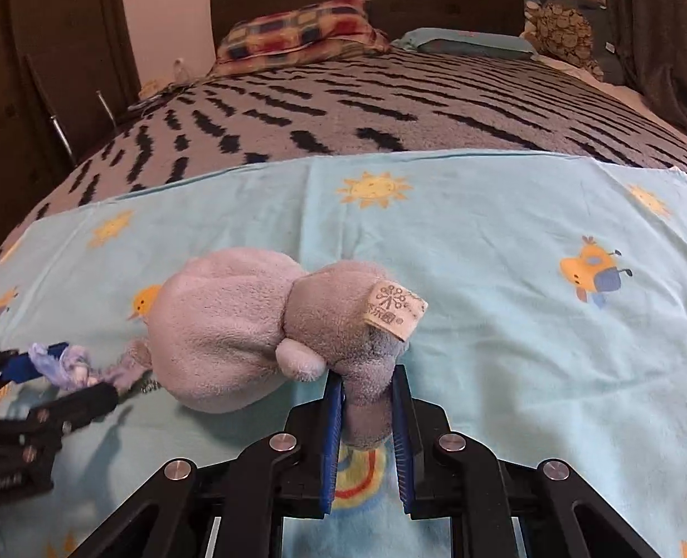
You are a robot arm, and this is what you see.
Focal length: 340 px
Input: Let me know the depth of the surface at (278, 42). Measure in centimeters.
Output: The surface at (278, 42) sits about 106.2cm away.
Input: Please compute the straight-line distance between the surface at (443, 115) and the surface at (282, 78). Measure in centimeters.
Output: I'd say 70.2cm.
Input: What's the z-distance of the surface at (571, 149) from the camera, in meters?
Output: 0.333m from the camera.
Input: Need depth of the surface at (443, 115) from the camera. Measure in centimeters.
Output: Maybe 43.0cm.
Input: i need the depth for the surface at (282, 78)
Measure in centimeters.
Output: I'd say 91.6cm.
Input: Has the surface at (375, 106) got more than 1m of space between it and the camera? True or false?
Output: false
